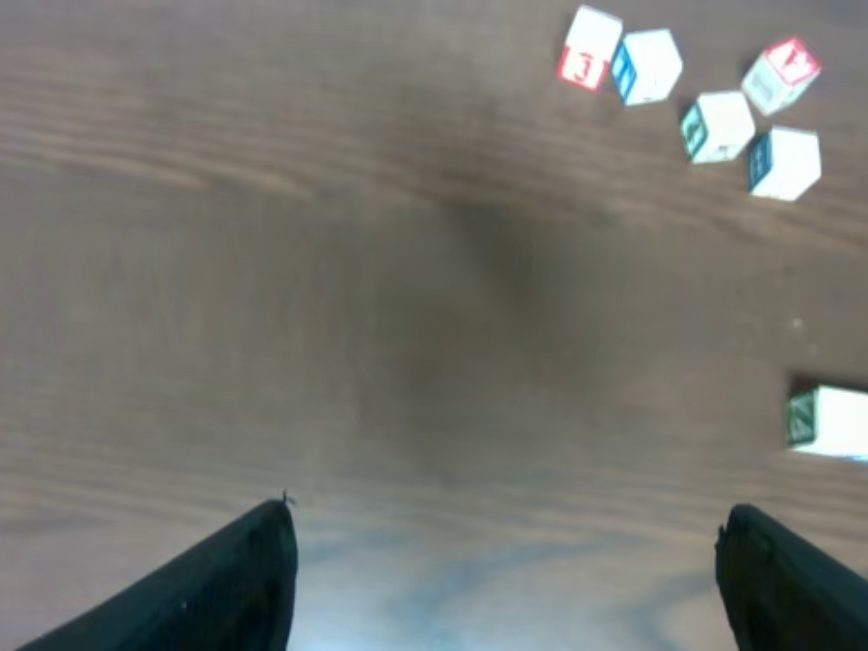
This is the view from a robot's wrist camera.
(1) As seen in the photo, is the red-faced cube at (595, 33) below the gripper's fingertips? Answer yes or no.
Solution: no
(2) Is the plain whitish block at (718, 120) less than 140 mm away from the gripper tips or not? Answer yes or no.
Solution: no
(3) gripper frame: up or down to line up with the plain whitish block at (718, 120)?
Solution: up
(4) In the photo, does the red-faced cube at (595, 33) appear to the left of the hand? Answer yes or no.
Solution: no
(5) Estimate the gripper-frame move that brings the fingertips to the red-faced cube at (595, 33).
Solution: right: 53 mm, up: 76 mm, forward: 323 mm
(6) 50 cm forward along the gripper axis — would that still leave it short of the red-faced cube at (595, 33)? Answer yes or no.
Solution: no
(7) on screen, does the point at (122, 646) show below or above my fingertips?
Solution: below
